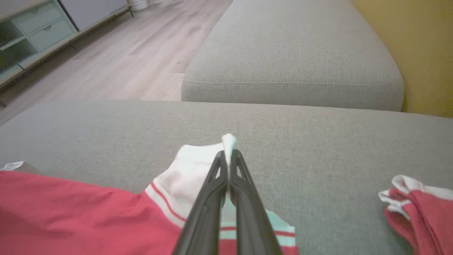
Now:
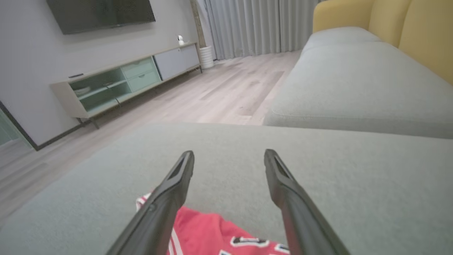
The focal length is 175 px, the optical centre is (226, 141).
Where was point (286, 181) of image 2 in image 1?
on the gripper
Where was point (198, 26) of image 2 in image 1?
out of view
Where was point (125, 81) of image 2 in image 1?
[24, 38]
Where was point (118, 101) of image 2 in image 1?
[22, 67]
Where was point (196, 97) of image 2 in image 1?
[126, 51]
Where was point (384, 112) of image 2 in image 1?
[300, 74]
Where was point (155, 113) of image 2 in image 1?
[74, 78]
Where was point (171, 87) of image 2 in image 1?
[94, 39]
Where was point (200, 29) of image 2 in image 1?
out of view
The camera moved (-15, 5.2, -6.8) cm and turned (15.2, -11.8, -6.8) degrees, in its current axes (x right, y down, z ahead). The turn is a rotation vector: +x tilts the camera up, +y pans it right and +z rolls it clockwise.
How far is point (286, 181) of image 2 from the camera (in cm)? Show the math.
Match in image 1: it moves with the camera, so can't triangulate
Depth ≈ 8.2 cm
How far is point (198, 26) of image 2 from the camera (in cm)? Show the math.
Match in image 1: out of view, so can't triangulate
Depth ≈ 312.4 cm
